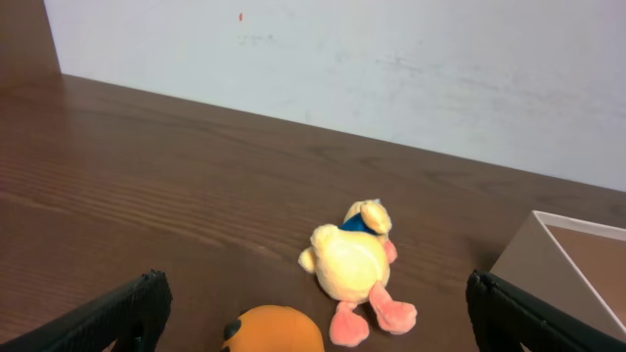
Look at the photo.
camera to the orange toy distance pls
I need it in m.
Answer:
0.19 m
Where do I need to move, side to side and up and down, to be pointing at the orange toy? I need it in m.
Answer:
0.03 m left, 0.10 m down
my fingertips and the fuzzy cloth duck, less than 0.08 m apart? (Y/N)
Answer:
N
